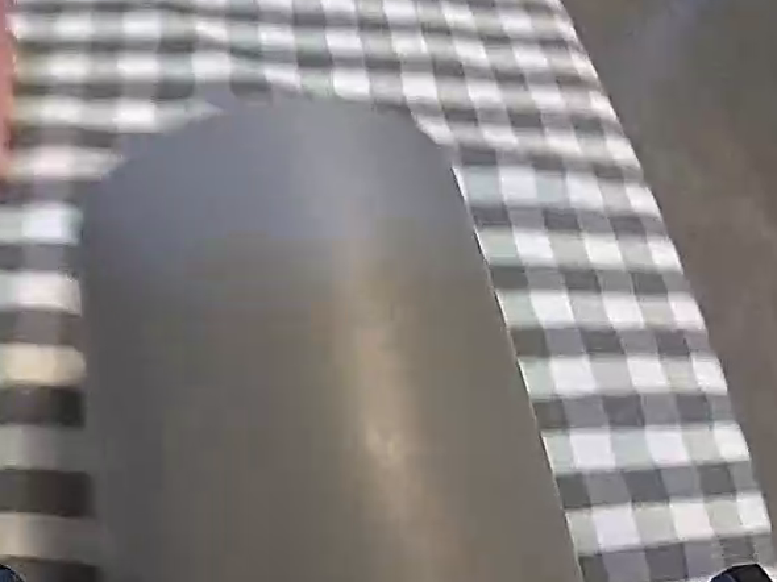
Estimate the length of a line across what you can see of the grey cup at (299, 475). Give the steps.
Real size ≈ 6.4 cm
Edge pixels: (92, 509), (541, 436)
Size in pixels = √((541 − 92)² + (509 − 436)²) = 455 px
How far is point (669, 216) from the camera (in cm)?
96.4
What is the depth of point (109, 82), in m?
0.207
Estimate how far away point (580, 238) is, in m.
0.209
